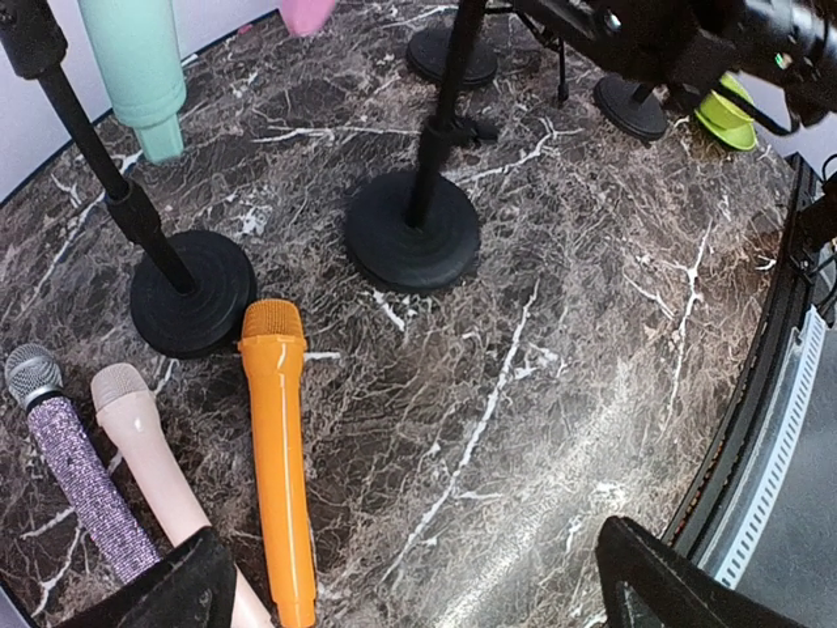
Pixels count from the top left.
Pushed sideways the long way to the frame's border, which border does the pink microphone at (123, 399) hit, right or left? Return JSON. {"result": "right"}
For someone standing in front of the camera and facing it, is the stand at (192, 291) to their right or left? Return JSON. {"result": "right"}
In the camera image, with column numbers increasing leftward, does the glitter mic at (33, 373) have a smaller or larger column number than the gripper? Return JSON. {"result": "larger"}
